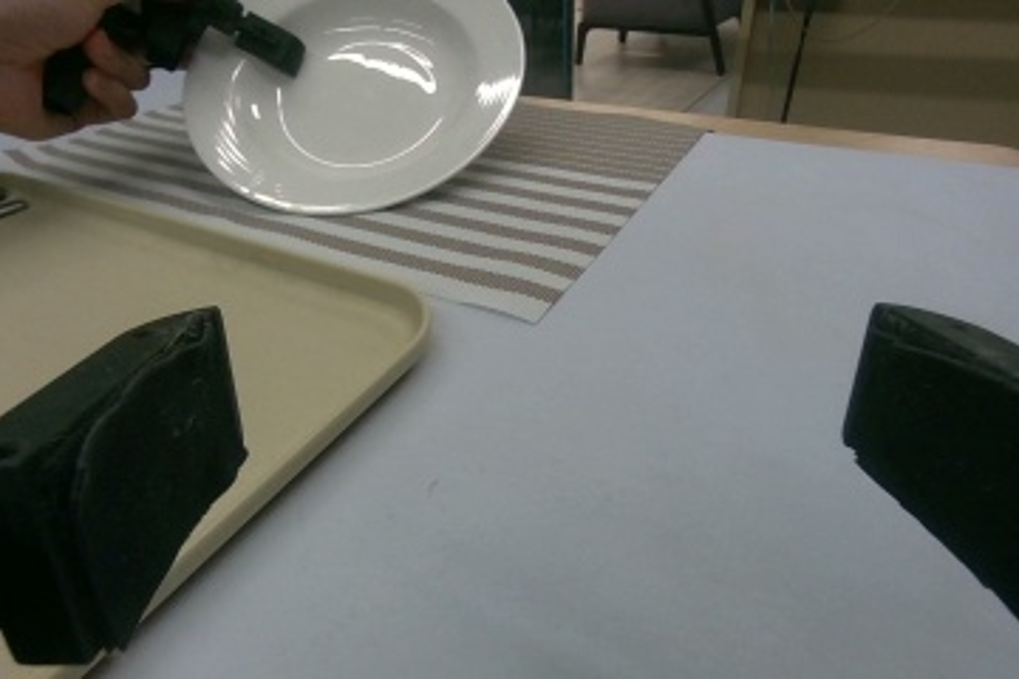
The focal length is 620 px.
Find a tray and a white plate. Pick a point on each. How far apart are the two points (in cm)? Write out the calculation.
Tray: pixel (21, 289), depth ~ 29.1 cm
White plate: pixel (332, 142), depth ~ 37.8 cm
Offset across the image ~ 15.9 cm
Depth offset = 37.8 - 29.1 = 8.7 cm
Distance = sqrt(offset across the image**2 + depth offset**2) = sqrt(15.9**2 + 8.7**2) = 18.1 cm
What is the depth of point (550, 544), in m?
0.17
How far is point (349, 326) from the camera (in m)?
0.25
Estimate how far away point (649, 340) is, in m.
0.24
